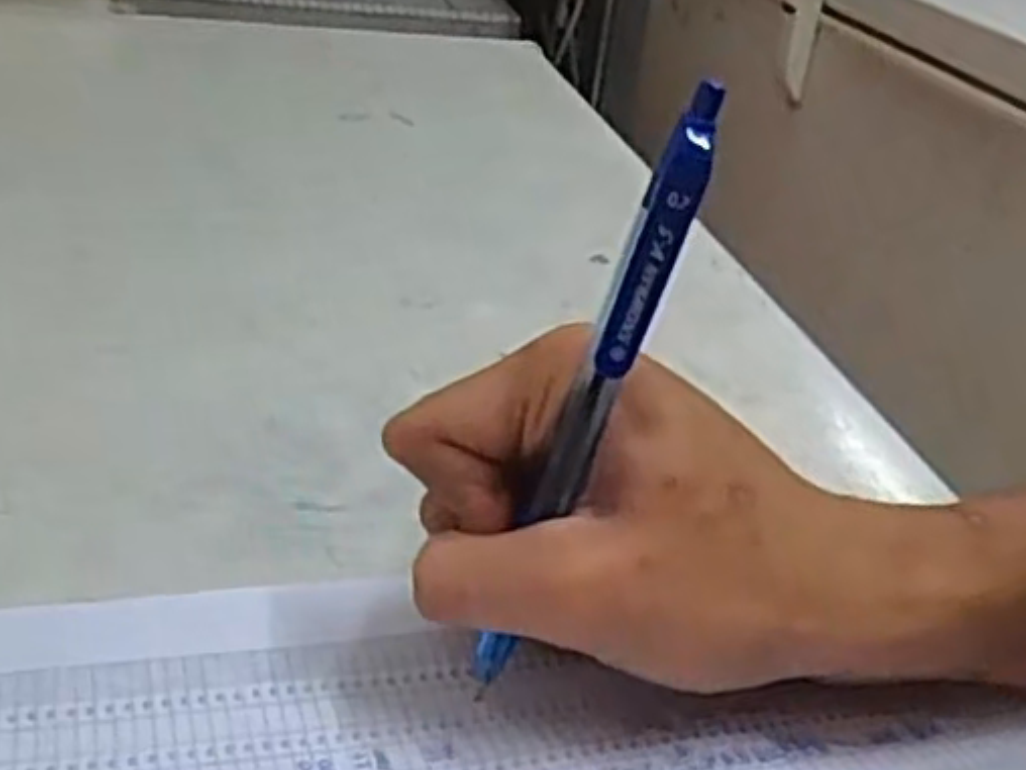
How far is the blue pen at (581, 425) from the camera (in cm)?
25.9
